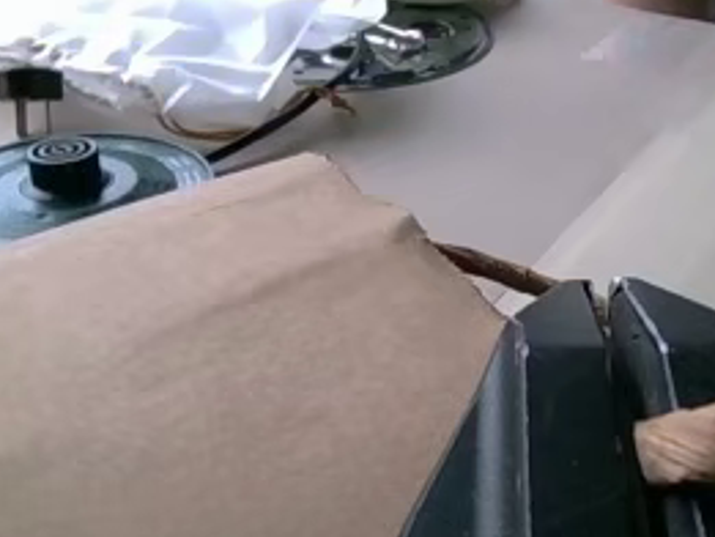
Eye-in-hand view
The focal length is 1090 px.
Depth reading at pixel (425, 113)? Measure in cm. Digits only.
57.9
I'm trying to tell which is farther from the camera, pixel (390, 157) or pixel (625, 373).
pixel (390, 157)
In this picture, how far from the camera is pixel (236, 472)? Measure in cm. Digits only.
16.6
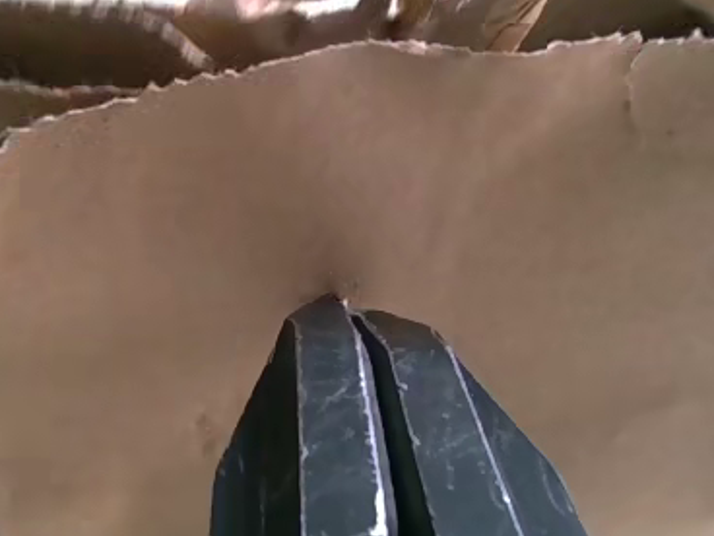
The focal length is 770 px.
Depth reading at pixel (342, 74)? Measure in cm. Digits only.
8.8
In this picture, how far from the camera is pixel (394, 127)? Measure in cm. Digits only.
9.3
